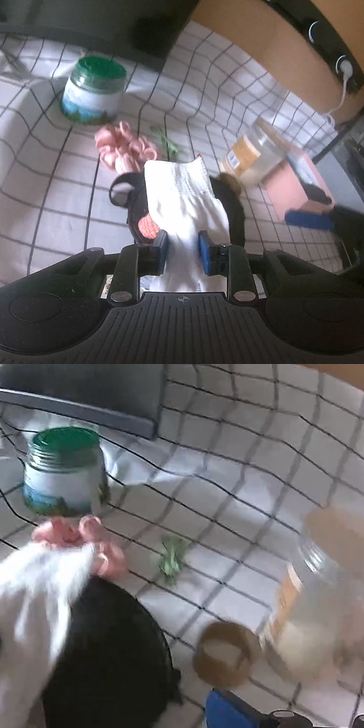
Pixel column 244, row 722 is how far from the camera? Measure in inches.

Around 4.0 inches.

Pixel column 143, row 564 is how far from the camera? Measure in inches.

Around 13.5 inches.

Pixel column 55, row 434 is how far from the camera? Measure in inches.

Around 14.0 inches.

